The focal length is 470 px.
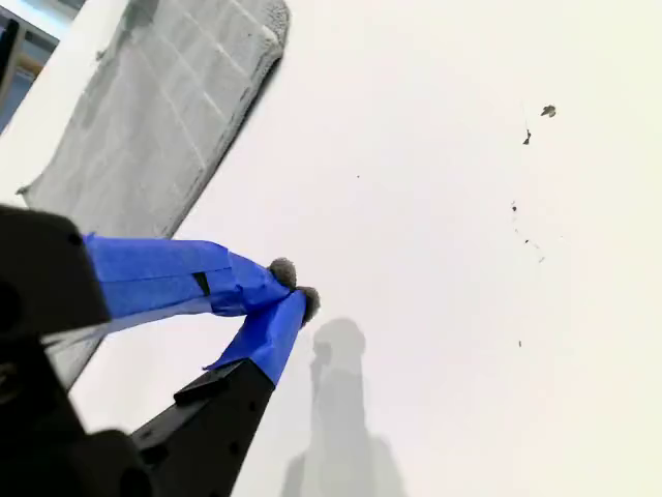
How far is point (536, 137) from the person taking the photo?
12.9 cm

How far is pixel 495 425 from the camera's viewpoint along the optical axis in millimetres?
115

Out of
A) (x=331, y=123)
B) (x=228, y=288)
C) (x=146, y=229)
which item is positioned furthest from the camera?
(x=146, y=229)

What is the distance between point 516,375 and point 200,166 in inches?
7.96

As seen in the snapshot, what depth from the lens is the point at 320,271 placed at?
17.3cm

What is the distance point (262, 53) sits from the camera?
24.7 cm

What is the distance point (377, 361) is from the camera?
144 millimetres

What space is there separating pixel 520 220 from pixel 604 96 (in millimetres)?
37

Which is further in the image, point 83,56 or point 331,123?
point 83,56

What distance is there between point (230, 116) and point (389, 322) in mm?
160

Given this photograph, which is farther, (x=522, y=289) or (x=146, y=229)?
(x=146, y=229)

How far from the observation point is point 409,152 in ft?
0.525

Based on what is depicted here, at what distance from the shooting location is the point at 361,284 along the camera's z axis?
0.516 ft

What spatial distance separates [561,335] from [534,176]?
0.043 meters

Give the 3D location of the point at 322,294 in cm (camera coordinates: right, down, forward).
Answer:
(-0.5, 1.7, 16.9)

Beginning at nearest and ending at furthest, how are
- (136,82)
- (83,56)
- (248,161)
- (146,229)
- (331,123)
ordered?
(331,123), (248,161), (146,229), (136,82), (83,56)

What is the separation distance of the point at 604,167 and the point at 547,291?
0.033 metres

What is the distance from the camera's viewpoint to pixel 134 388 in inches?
9.45

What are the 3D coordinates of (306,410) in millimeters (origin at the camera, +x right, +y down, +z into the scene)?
(-9, 55, 157)

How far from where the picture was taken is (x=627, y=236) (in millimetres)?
107

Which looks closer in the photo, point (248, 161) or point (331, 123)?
point (331, 123)

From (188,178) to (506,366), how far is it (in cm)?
20.5

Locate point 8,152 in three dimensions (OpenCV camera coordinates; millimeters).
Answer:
(-445, -130, 639)
